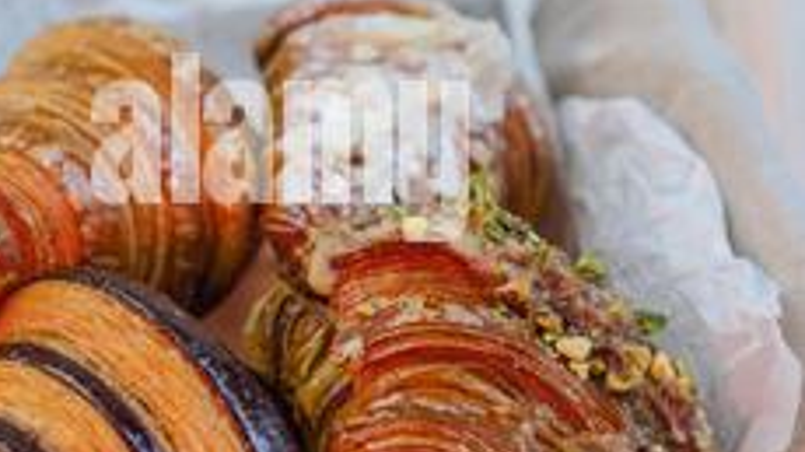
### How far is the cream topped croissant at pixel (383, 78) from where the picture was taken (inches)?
31.9 in

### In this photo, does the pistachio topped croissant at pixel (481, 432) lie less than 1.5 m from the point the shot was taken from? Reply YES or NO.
YES

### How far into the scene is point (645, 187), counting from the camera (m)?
0.796 m

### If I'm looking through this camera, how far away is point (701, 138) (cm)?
80.1 cm

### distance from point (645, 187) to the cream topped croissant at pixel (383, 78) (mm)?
77 mm

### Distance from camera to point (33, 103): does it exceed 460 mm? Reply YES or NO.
YES

